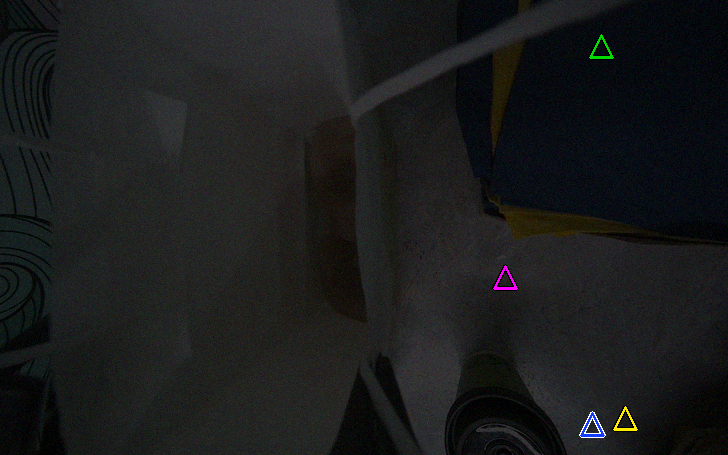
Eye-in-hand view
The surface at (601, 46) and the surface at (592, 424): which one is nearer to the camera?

the surface at (601, 46)

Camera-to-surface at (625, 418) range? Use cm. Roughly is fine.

27 centimetres

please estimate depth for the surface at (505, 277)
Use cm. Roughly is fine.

30 centimetres

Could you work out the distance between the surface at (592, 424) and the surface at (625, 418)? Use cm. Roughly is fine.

3 centimetres

